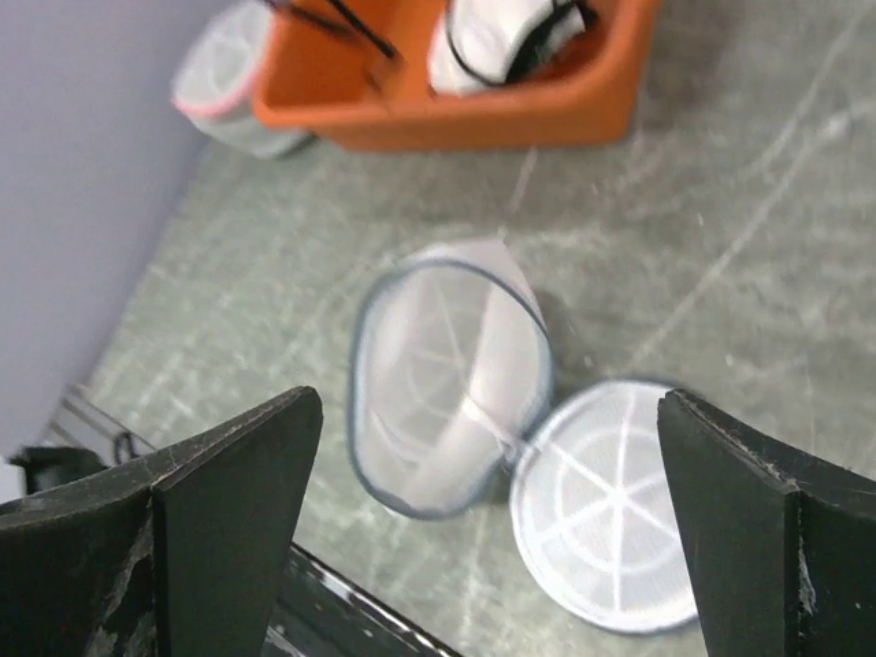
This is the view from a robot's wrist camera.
Q: If the gripper were to line up with the white rim fabric at (596, 527), would it shift left or right? Tell me briefly.
A: Relative to the end effector, the white rim fabric at (596, 527) falls on the right.
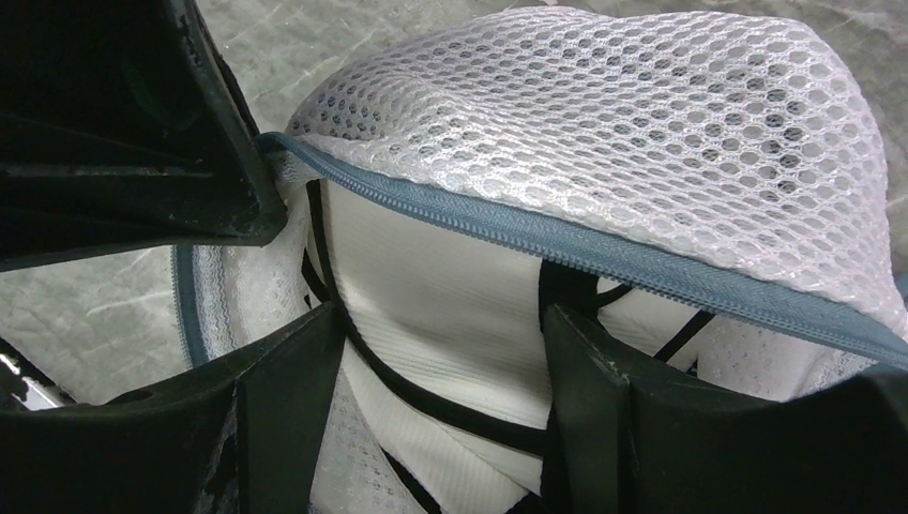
Q: If the gripper were to line up with the dark strip at (525, 438), would it shift left or right? Tell me briefly.
A: Relative to the end effector, the dark strip at (525, 438) falls on the right.
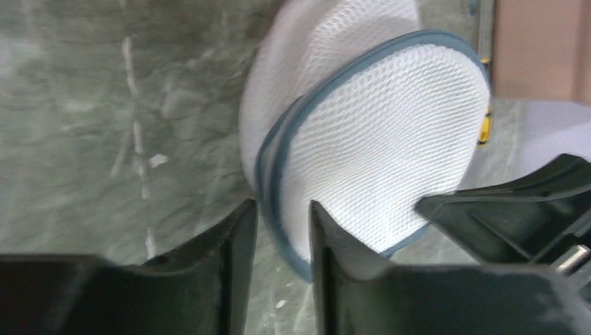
Q: If the gripper were to line up with the white rim fabric at (366, 146), would it shift left or right? Tell me briefly.
A: Relative to the end effector, the white rim fabric at (366, 146) falls on the right.
